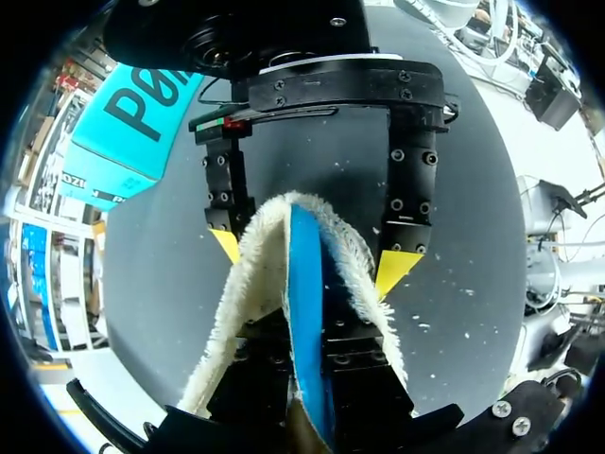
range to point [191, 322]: 14.8 centimetres
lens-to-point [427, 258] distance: 11.3 centimetres
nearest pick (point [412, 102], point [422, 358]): Point [412, 102]
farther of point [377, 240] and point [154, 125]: Point [154, 125]
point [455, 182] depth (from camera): 11.6 centimetres
